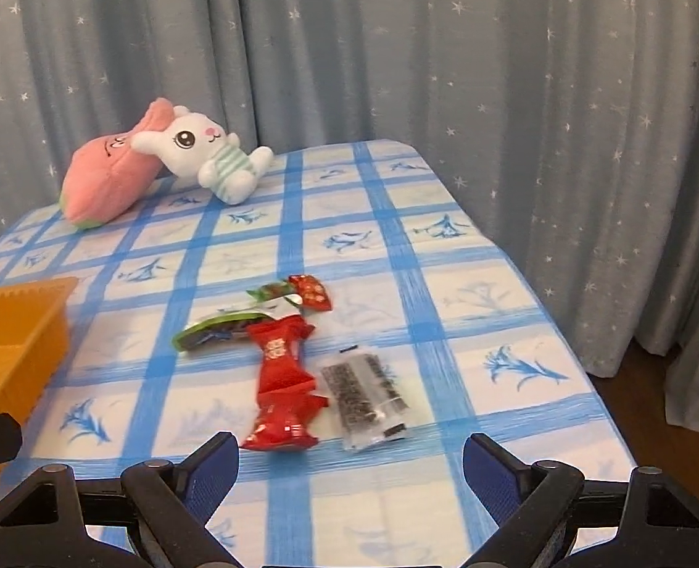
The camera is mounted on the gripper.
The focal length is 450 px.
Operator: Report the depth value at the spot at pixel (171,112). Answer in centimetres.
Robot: 60.9 centimeters
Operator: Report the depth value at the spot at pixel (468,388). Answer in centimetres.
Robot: 32.5 centimeters
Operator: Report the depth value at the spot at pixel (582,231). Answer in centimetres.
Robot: 108.5 centimeters
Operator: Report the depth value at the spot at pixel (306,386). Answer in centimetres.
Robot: 33.1 centimeters
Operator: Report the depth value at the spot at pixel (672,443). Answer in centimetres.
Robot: 102.8 centimeters
